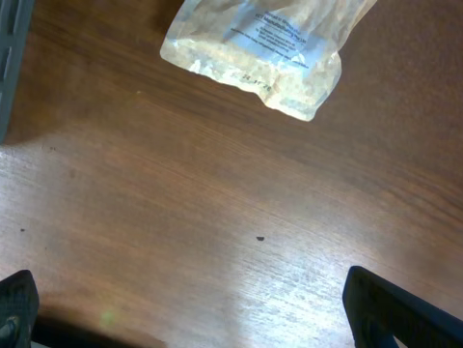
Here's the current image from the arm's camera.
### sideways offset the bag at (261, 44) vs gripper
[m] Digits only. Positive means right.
+0.052

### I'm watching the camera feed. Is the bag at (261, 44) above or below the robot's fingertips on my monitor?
above

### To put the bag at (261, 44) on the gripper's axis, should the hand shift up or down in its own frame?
up

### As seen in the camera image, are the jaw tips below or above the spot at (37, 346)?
above

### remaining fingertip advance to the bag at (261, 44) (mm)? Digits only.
186

